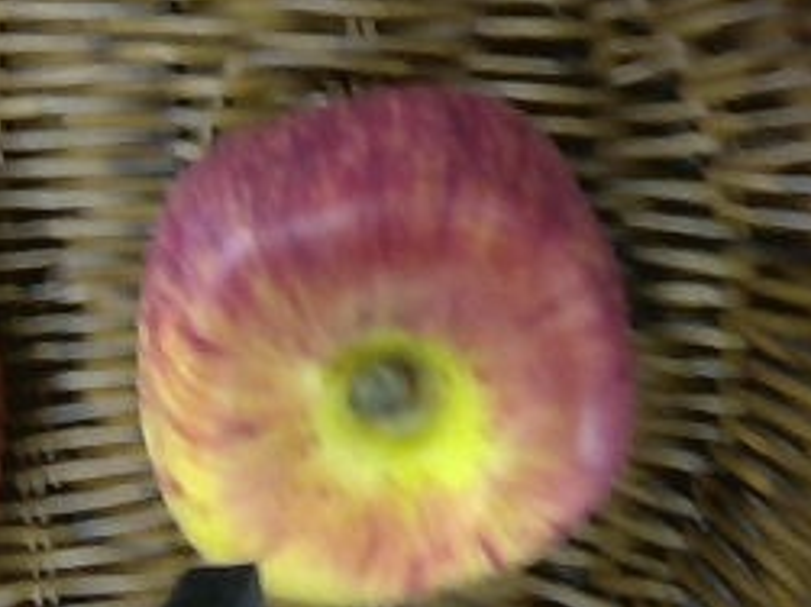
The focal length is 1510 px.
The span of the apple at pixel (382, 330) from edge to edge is 0.071 m.
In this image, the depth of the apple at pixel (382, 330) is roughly 0.203 m.
